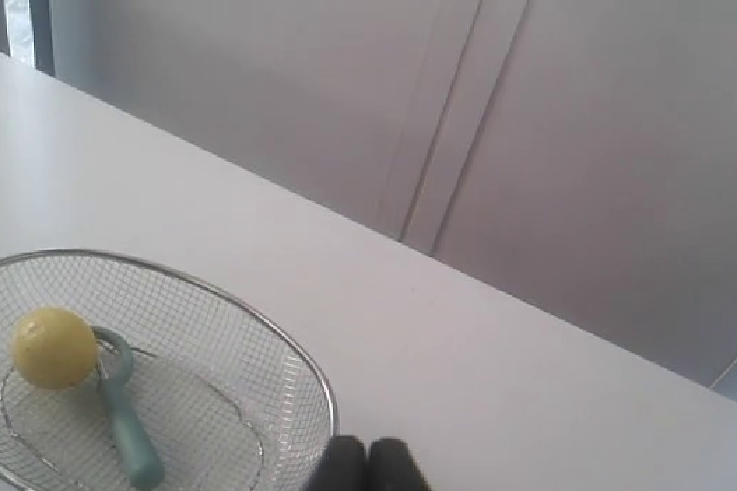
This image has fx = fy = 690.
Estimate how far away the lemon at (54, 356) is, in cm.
50.3
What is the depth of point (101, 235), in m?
0.682
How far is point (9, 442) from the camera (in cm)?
48.9
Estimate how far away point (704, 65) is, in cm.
94.9
